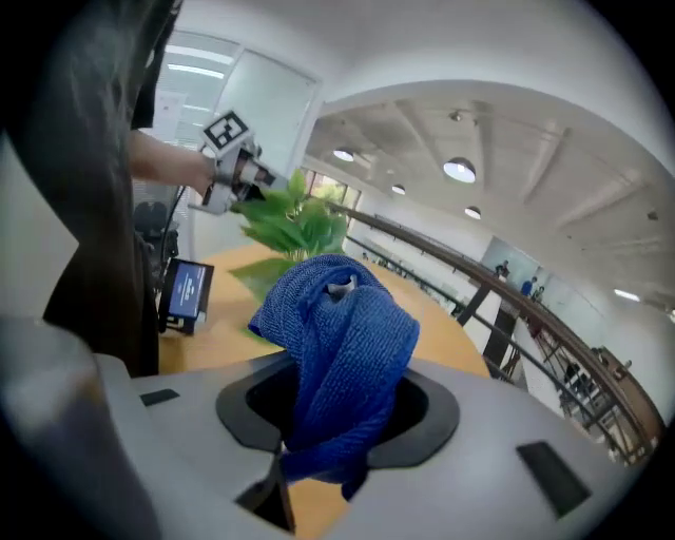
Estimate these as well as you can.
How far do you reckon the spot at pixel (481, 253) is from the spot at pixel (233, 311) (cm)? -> Around 613.5 centimeters.
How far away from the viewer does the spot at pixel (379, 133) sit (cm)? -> 316.5 centimeters.
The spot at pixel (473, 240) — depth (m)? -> I'd say 4.267 meters.
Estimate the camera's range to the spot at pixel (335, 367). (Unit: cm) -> That's 6.7 centimeters.
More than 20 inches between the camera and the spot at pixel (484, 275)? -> Yes.
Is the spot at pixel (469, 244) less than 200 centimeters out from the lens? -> No.
